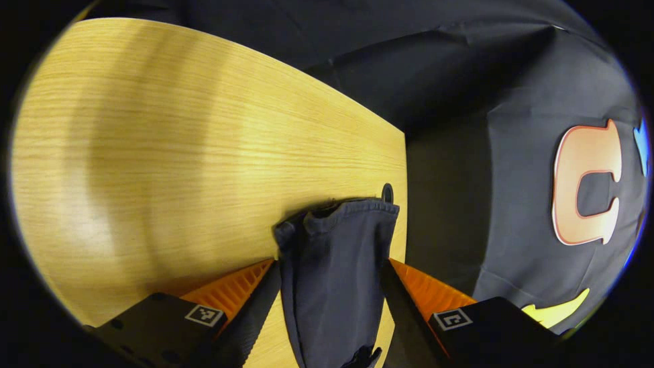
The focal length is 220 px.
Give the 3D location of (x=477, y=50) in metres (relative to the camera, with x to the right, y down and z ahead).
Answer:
(0.335, -0.341, 0.301)

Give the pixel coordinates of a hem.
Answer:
(341, 209)

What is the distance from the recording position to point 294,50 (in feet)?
1.34

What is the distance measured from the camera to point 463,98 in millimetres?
362

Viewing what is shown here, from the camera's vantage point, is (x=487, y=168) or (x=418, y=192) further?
(x=418, y=192)

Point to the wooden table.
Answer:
(179, 155)

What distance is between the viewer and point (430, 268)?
17.90 inches

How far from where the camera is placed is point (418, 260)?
1.556 feet

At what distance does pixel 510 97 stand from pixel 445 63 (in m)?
0.17

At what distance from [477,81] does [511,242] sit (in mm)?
410

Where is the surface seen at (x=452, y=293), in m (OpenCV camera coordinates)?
(0.064, 0.065, 0.084)

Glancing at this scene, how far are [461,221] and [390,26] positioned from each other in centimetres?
50.5

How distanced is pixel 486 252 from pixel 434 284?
1.354 ft

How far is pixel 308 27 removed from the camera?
1.110ft

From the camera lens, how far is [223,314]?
0.06 meters

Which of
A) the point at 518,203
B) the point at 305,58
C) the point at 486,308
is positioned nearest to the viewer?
the point at 486,308

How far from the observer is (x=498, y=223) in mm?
346

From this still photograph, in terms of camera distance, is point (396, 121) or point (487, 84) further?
point (396, 121)

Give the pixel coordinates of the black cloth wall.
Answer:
(381,15)

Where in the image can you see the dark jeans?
(333, 283)

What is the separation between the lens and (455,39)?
0.31 meters
